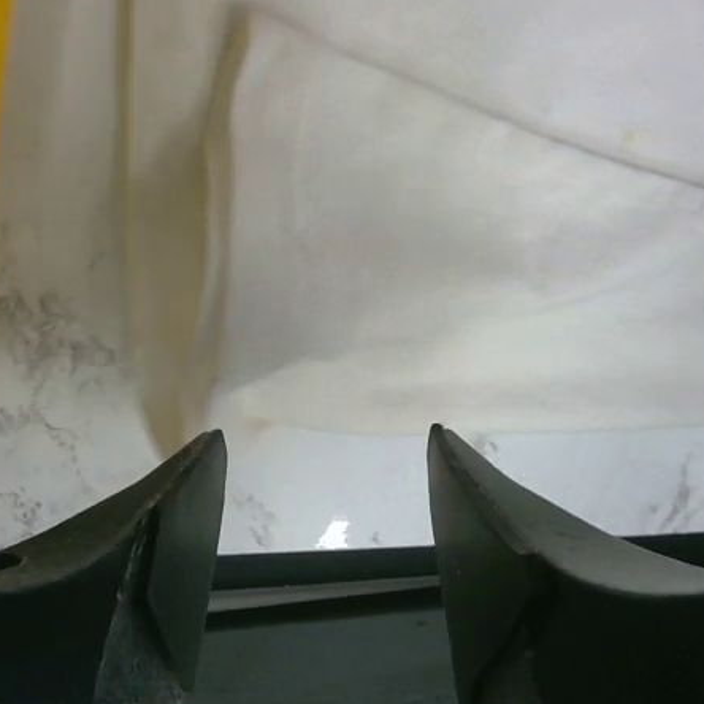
| the cloth @ (687,84) left-right relation to gripper | right |
| fingertip plane to the cloth @ (687,84) (inches) | 5.5 |
